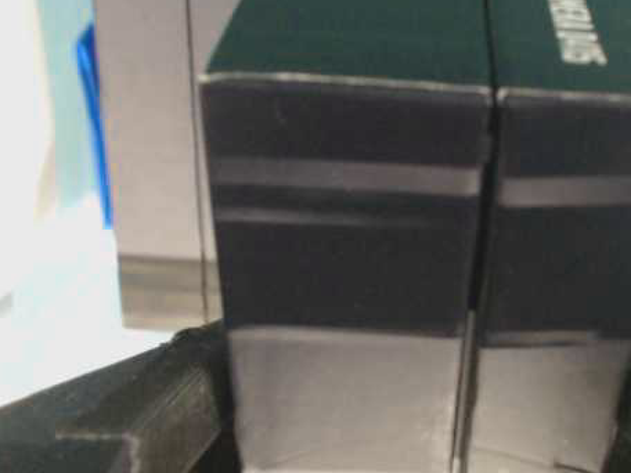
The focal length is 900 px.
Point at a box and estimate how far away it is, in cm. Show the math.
Position in the image: (432, 289)
Endpoints: (220, 264), (473, 264)
Size in the image = 473 − 220 = 253 px
Real size ≈ 3.1 cm
Depth = focal length × real size / size in the image = 900 × 3.1 / 253 = 11.0 cm
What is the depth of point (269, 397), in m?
0.123
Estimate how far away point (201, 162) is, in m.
0.307
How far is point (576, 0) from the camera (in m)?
0.112
